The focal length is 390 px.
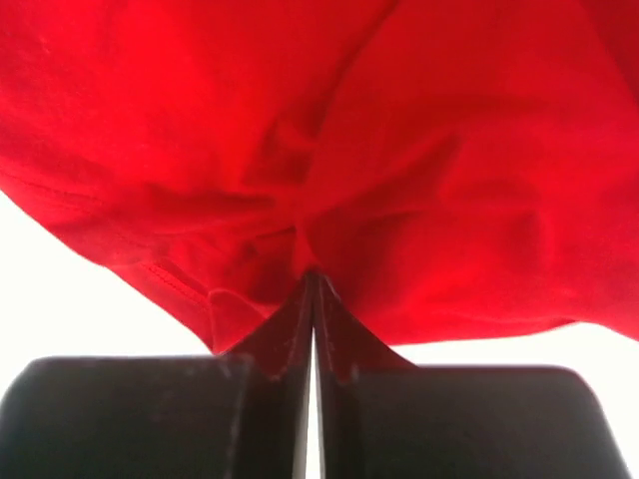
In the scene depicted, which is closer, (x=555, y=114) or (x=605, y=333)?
(x=555, y=114)

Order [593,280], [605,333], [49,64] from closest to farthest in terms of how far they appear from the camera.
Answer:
[49,64] < [593,280] < [605,333]

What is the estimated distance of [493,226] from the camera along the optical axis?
0.145 metres

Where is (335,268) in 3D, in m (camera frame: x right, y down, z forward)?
(0.006, 0.009, 0.144)

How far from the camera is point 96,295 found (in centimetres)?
15.9

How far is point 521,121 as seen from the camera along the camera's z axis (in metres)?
0.132

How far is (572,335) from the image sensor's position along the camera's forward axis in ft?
0.624

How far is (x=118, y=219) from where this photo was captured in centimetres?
14.4

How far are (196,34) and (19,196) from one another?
88 mm

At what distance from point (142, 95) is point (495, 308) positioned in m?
0.151

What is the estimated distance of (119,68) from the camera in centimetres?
12.4

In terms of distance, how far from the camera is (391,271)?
14.4 centimetres

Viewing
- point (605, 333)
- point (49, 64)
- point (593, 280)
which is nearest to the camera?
point (49, 64)

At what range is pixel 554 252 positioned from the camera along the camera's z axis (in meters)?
0.149

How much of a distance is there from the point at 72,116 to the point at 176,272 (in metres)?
0.064

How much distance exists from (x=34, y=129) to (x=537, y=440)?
161mm

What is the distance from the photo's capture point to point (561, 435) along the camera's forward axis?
0.032 metres

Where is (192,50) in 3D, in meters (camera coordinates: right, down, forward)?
(-0.041, -0.061, 0.122)

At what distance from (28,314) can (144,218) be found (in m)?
0.071

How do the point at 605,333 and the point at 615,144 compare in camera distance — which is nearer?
the point at 615,144

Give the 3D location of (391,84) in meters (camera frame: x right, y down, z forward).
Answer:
(0.023, -0.053, 0.127)
